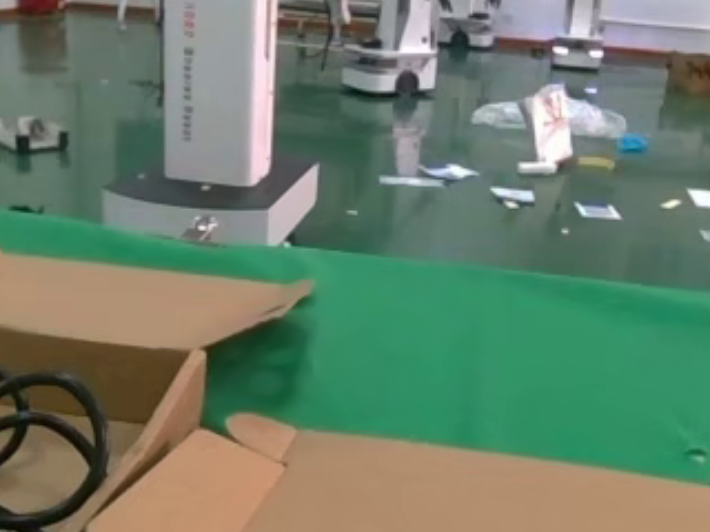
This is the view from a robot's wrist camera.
farther from viewpoint pixel column 431, row 96 vs pixel column 340, row 151 ... pixel column 431, row 96
measured depth of pixel column 422, row 453 ... 0.50 m
distance between pixel column 422, row 453 and pixel column 340, row 151 ... 3.85 m
direct distance pixel column 198, row 83–pixel column 584, row 127 ... 2.88 m
farther of pixel column 198, row 83 and pixel column 584, row 127 ... pixel column 584, row 127
nearer of pixel column 369, row 227 and pixel column 487, row 32 ... pixel column 369, row 227
distance from pixel column 431, row 96 to pixel column 487, row 32 ... 1.13 m
